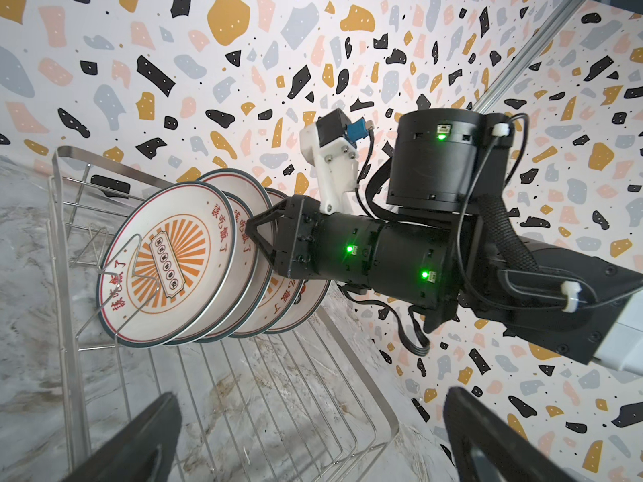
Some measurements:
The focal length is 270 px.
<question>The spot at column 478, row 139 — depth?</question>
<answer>Somewhere near 17.6 centimetres.</answer>
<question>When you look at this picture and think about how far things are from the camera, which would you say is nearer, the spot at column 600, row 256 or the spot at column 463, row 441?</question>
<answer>Should be the spot at column 463, row 441.</answer>
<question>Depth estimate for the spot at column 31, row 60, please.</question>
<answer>That's 34.4 centimetres.</answer>
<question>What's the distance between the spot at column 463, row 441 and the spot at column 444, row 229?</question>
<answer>13.8 centimetres</answer>
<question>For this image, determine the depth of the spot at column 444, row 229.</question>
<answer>Looks like 19.6 centimetres.</answer>
